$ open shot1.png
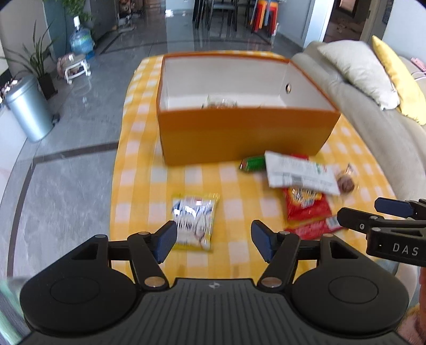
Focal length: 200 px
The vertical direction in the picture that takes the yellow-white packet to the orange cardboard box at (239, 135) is up.
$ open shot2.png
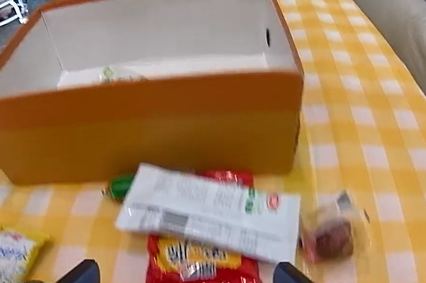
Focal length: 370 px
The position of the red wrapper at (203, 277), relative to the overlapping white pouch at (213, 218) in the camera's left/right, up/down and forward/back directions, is 0.7 cm to the left, 4.1 cm down and 1.1 cm back.
